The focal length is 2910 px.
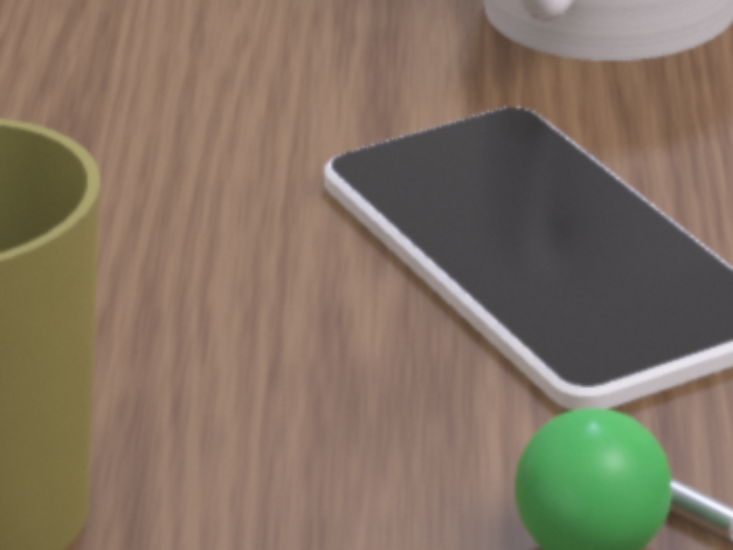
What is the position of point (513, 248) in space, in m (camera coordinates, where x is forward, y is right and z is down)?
(0.858, 0.043, -0.008)

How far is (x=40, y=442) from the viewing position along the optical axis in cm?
72.6

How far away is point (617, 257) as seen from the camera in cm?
85.1

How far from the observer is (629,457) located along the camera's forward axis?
2.350 feet

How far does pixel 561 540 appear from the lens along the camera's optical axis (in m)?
0.719

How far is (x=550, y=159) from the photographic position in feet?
2.964

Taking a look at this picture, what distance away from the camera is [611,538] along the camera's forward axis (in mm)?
716

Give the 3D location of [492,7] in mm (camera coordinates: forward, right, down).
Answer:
(1001, 43, -92)

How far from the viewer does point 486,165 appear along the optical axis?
90.2cm

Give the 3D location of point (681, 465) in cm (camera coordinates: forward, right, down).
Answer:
(77.3, 8.4, 5.1)

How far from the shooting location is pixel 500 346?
822 mm

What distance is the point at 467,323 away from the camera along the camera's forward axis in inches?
33.01
